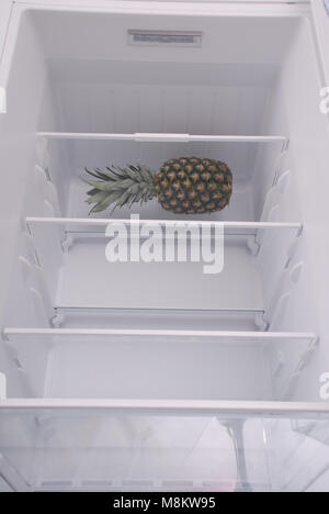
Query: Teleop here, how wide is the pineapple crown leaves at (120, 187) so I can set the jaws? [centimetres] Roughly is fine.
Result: 7 cm
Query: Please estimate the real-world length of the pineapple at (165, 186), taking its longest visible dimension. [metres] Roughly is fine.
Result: 0.26 m
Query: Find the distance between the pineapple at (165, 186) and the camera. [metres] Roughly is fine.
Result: 1.31 m
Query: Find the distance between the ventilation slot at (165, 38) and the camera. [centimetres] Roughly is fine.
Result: 122 cm
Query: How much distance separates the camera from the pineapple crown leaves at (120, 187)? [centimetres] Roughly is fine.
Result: 134 cm
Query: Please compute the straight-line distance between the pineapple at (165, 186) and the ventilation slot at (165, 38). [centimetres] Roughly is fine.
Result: 25 cm
